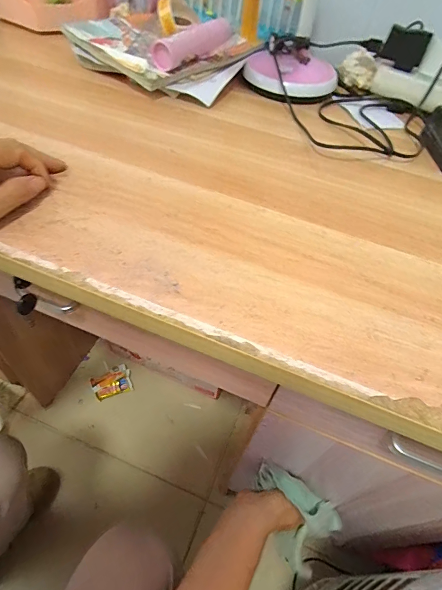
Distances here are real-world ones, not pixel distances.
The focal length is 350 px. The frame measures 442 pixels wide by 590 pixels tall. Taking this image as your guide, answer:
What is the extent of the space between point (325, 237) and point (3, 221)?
279 millimetres

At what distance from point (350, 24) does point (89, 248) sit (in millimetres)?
559

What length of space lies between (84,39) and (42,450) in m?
0.840

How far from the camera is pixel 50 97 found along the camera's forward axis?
0.443 m

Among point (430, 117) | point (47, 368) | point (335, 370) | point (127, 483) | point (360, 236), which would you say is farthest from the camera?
point (47, 368)

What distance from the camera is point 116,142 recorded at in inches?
15.60

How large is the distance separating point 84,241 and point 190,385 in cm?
71.7

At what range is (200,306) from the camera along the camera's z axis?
25.8 cm

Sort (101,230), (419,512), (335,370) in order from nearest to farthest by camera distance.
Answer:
1. (335,370)
2. (101,230)
3. (419,512)

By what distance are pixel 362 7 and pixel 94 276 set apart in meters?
0.583

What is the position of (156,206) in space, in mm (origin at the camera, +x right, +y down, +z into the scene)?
(-61, -84, 327)

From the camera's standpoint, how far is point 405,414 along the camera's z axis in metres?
0.219

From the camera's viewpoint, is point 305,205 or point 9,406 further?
point 9,406

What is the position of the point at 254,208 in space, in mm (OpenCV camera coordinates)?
(33, -85, 340)

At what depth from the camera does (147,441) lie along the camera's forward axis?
2.857 ft

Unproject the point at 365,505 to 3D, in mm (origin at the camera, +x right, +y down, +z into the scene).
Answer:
(191, 279, 460)

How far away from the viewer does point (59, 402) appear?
904 mm

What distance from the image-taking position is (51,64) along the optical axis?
52.2cm

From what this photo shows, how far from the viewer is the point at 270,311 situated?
0.852 ft

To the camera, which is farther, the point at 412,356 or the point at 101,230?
the point at 101,230

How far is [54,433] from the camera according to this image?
0.850 m

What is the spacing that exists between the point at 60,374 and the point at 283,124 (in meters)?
0.832

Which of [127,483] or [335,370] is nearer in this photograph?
[335,370]
